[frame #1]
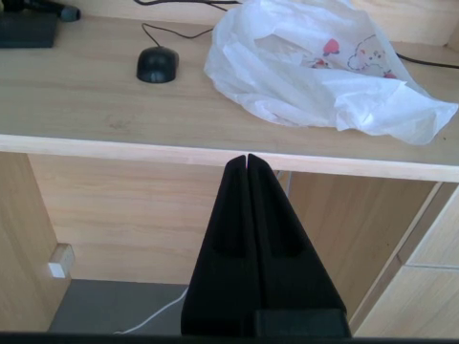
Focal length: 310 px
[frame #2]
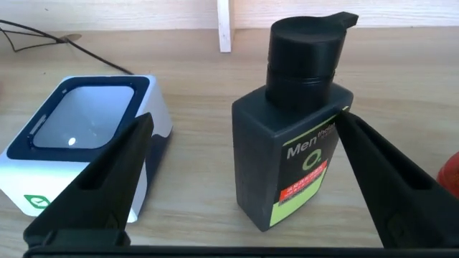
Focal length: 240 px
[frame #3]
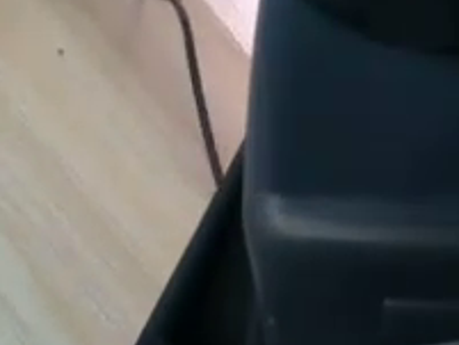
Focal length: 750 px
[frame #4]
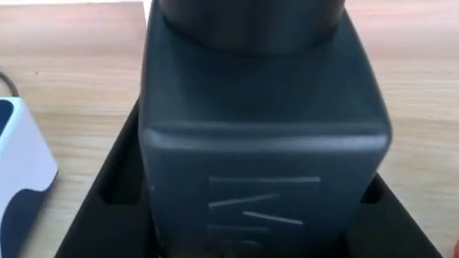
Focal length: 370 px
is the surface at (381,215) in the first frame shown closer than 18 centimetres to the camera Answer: No.
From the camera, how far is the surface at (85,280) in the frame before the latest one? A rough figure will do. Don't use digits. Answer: Twenty-eight centimetres.
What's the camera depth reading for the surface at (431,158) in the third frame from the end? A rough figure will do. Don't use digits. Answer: Twenty centimetres.
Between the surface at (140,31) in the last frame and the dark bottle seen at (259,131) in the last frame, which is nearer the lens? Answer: The dark bottle seen at (259,131) in the last frame.
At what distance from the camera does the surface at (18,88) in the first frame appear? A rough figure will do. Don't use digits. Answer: Thirty-six centimetres.
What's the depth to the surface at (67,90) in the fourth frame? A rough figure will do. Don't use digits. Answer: Thirty-one centimetres.
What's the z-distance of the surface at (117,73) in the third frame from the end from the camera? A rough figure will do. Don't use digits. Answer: Thirty-four centimetres.
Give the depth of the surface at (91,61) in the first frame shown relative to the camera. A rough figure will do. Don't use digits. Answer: Forty-five centimetres.
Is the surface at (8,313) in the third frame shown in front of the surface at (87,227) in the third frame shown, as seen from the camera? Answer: Yes.
